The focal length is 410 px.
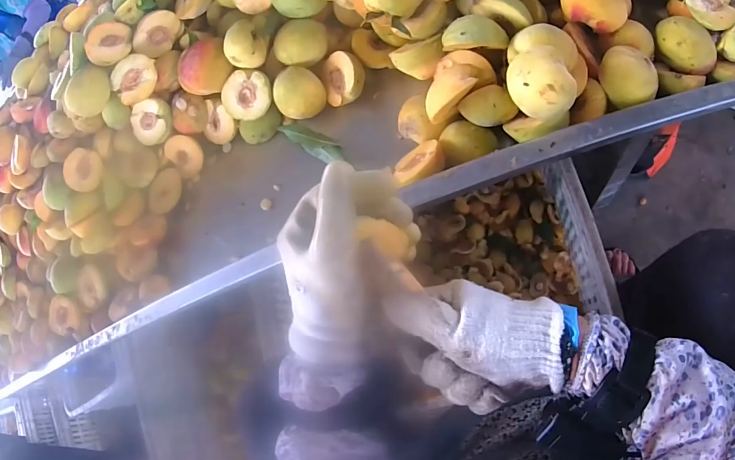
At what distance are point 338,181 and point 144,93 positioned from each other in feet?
1.05

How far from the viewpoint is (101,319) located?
1.597 feet

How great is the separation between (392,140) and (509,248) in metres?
0.29

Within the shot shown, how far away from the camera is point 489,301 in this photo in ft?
0.83

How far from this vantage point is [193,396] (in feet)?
2.20

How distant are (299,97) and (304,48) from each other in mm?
54

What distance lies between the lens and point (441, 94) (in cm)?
32.6

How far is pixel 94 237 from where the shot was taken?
0.47 metres

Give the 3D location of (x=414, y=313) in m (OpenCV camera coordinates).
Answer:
(0.029, 0.052, 0.254)

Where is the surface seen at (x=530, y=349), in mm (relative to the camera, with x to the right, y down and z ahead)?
(98, 71, 227)

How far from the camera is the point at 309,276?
0.853 feet

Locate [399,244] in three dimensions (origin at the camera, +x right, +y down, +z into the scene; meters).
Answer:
(0.023, 0.010, 0.290)

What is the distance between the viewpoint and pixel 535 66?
271 millimetres

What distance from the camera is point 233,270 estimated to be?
1.291 ft

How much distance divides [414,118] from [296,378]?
24.8 centimetres

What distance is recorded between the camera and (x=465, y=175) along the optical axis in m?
0.32
